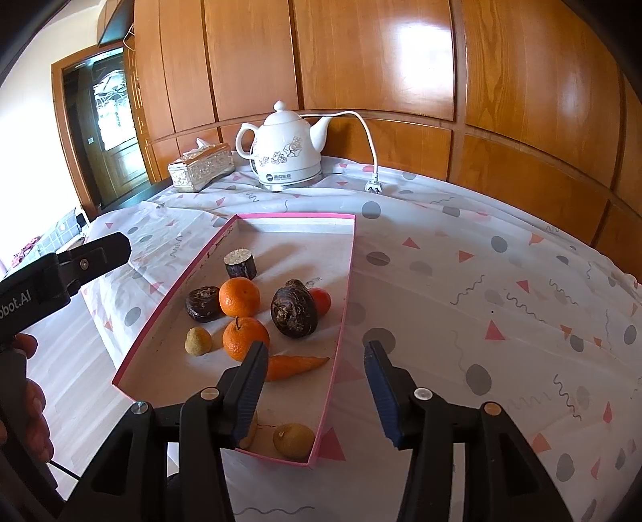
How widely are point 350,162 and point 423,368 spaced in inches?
19.03

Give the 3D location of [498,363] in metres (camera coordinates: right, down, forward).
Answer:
(0.176, 0.079, 0.178)

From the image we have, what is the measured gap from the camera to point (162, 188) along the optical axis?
0.70 metres

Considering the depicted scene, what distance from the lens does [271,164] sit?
458 mm

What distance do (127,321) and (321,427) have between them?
273mm

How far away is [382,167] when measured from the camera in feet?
1.58

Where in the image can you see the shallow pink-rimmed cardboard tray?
(340, 306)

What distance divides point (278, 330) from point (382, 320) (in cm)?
9.8

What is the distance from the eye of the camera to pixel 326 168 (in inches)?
21.24

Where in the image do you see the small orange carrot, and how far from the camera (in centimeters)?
(299, 366), 18.4 centimeters

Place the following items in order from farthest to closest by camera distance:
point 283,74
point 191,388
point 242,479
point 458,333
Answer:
point 283,74 > point 458,333 > point 191,388 > point 242,479

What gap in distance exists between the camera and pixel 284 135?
0.43 meters

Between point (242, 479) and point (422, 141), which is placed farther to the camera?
point (422, 141)

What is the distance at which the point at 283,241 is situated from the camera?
0.34 m

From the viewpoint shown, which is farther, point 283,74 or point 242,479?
point 283,74

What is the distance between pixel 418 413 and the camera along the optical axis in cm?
6.8

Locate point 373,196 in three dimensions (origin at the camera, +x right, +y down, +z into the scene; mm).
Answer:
(94, -134, 374)

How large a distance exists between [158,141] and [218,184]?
0.86 meters

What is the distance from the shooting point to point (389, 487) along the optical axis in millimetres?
117
